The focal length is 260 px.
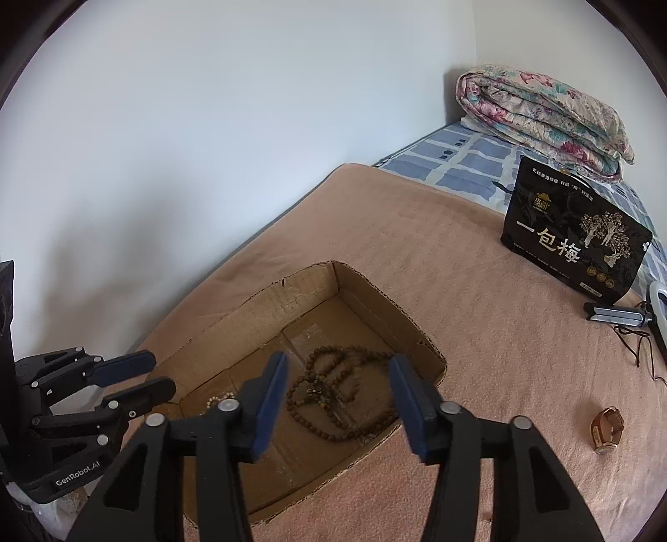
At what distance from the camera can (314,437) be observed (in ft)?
0.695

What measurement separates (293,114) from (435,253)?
328 mm

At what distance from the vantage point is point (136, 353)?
14.7 cm

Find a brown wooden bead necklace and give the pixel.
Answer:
(334, 396)

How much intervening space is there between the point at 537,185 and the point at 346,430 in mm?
377

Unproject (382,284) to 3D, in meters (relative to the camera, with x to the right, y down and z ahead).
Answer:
(0.059, -0.007, 0.320)

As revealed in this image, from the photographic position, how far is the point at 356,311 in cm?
28.6

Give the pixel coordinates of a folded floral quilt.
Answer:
(542, 121)

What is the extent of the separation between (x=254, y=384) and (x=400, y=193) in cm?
43.6

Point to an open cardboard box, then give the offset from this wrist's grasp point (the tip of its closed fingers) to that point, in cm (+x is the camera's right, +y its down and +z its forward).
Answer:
[375, 300], offset (3.7, -2.6, 11.6)

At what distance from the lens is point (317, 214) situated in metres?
0.428

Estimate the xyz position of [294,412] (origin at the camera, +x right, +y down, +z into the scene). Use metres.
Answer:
(-0.040, 0.120, 0.228)

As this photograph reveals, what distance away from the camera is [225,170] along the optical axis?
1.075 ft

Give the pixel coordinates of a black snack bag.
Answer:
[575, 246]

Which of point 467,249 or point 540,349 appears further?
point 467,249

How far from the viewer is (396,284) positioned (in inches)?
12.52

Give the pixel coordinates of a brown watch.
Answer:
(607,430)

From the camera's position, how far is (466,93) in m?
0.630

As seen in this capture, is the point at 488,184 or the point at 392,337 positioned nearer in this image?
the point at 392,337

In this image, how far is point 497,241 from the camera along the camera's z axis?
34.5 cm

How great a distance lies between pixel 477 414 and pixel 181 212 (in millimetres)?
441

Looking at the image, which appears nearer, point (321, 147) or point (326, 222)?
point (326, 222)
